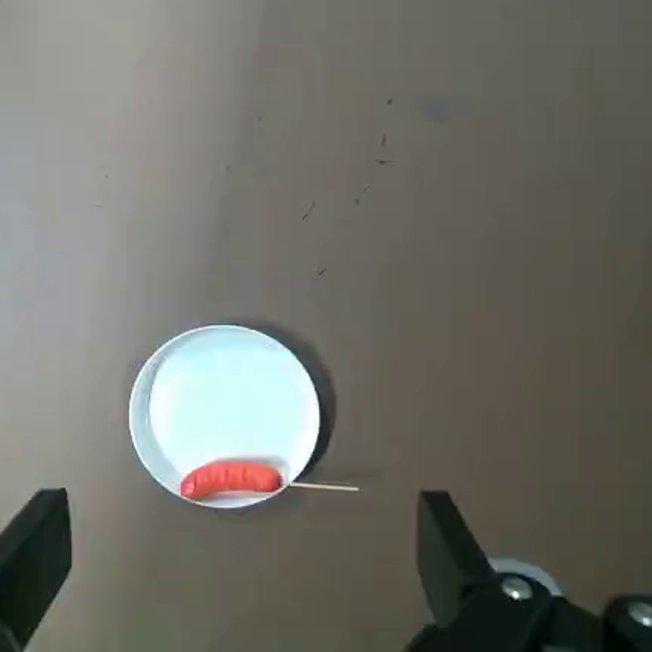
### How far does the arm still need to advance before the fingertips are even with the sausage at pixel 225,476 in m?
0.394 m

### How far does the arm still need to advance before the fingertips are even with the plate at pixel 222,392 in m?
0.415 m

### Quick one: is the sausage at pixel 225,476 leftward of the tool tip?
yes

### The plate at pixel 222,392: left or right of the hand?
left

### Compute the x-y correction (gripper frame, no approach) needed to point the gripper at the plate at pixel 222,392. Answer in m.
left by 0.050 m; down by 0.095 m

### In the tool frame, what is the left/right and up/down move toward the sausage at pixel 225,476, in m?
left by 0.046 m; down by 0.172 m

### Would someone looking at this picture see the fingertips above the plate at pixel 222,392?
no

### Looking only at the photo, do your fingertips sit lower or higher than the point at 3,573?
higher

